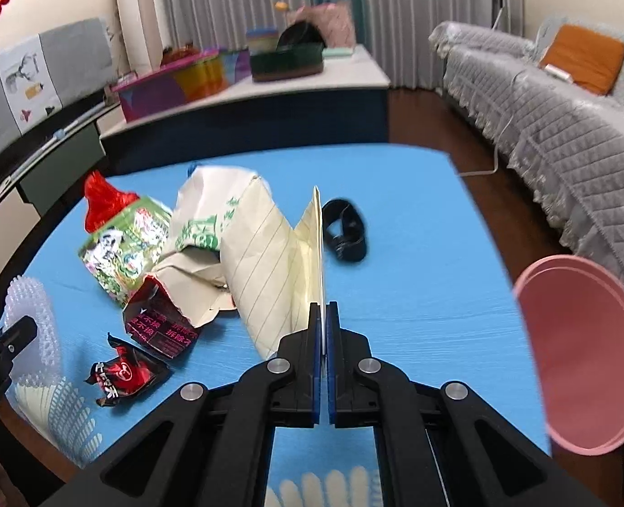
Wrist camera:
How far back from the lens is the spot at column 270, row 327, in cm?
12.4 cm
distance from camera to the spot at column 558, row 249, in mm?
583 mm
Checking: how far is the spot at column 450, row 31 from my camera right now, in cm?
108.8 cm
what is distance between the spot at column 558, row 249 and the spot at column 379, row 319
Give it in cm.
77.7 cm
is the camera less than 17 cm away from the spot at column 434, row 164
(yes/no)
no
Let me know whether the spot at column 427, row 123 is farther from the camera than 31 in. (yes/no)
yes
